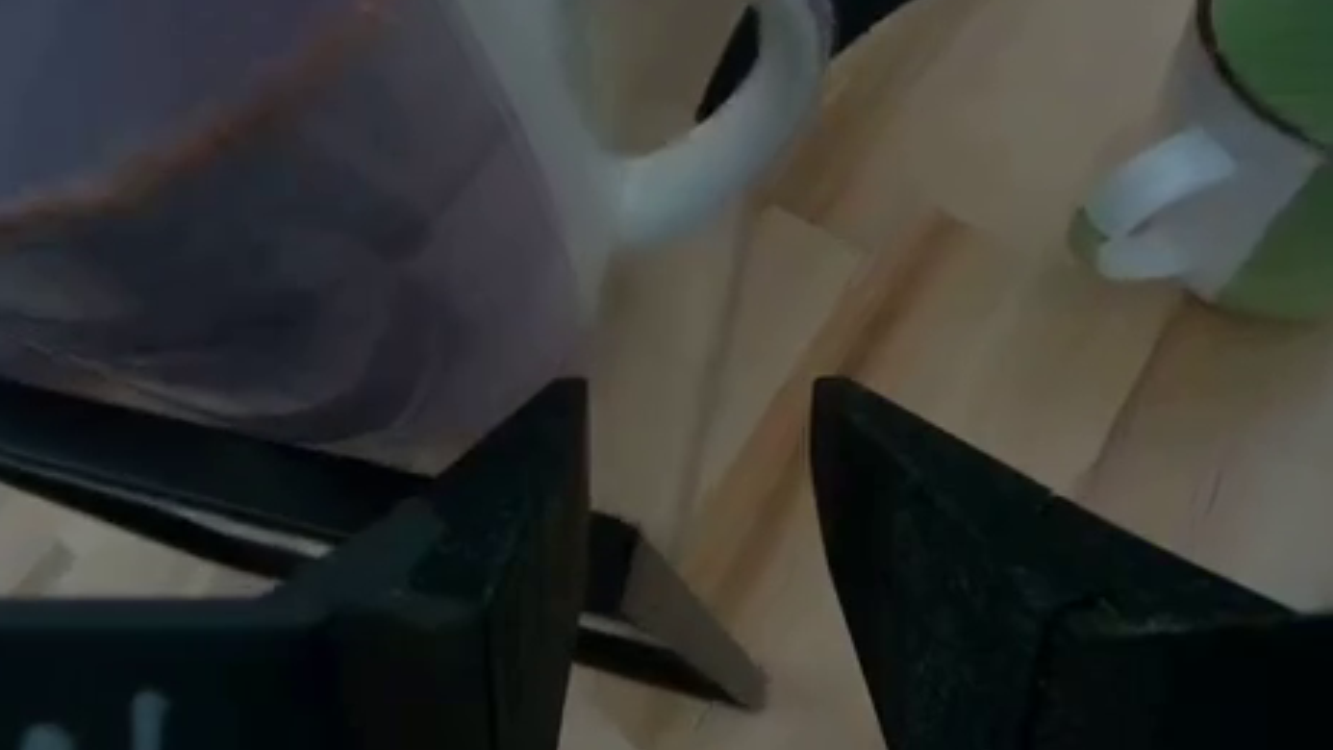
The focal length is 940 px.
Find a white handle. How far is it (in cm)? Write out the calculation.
Position in the image: (1187, 165)
Edge pixels: (1100, 271), (1222, 149)
Size in the image = sqrt((1222 - 1100)**2 + (271 - 149)**2) = 173 px
Actual size ~ 4.4 cm
Depth = focal length * actual size / size in the image = 940 * 4.4 / 173 = 23.9 cm
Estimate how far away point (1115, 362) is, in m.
0.29
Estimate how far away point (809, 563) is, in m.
0.28
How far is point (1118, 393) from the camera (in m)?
0.28
